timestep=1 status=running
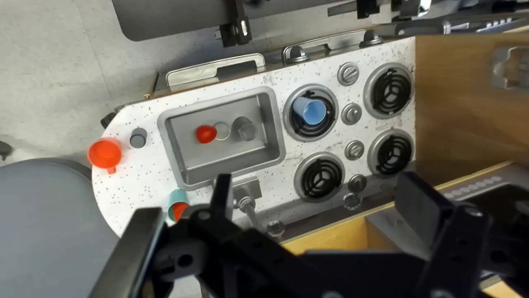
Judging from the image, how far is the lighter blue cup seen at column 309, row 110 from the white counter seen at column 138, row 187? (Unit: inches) About 15.1 inches, straight-line.
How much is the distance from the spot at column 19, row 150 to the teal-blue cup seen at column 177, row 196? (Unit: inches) About 31.3 inches apart.
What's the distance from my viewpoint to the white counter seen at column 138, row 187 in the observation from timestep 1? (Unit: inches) Its depth is about 24.8 inches.
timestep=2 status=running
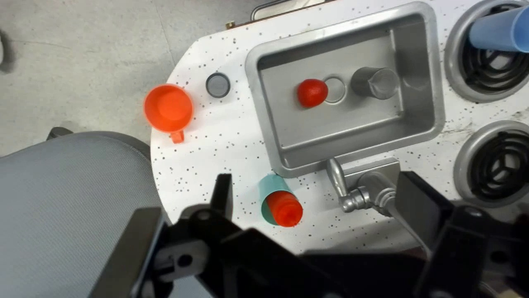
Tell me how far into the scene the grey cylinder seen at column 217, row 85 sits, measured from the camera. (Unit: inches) That's 13.3 inches.
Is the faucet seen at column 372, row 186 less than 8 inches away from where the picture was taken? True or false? false
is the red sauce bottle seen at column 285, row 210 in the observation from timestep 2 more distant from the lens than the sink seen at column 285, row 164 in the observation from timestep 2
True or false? false
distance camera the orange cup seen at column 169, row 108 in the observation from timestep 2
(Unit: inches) Maybe 15.2 inches.
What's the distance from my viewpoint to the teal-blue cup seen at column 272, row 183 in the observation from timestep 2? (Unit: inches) It's roughly 15.6 inches from the lens.
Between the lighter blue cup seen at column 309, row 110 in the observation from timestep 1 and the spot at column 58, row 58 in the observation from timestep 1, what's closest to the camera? The lighter blue cup seen at column 309, row 110 in the observation from timestep 1 is nearer.
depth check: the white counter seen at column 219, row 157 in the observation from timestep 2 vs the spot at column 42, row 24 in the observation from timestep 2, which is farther The spot at column 42, row 24 in the observation from timestep 2, it's more distant.
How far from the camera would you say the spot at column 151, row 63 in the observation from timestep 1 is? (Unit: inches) It's about 42.1 inches away.
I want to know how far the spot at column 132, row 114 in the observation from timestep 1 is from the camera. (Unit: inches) I'd estimate 22.9 inches.
